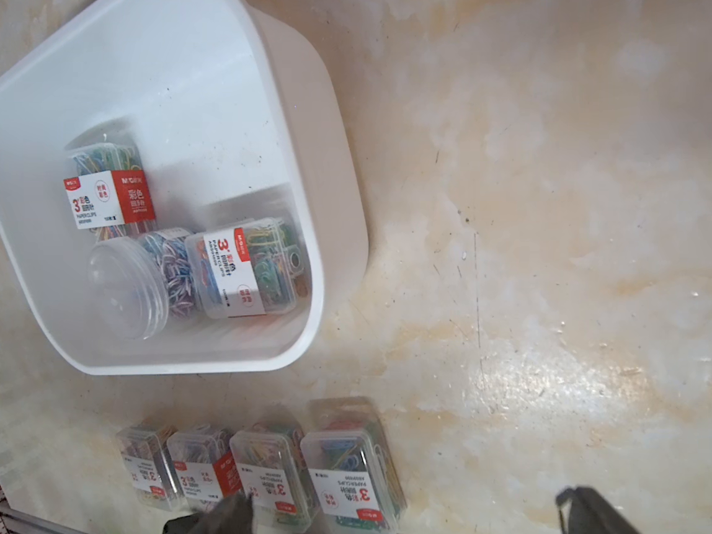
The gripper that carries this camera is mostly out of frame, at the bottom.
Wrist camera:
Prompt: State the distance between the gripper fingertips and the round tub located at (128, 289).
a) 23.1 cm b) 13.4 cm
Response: a

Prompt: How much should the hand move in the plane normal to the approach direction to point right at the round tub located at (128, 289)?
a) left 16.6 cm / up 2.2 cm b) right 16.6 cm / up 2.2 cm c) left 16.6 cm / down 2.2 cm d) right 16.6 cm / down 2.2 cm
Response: c

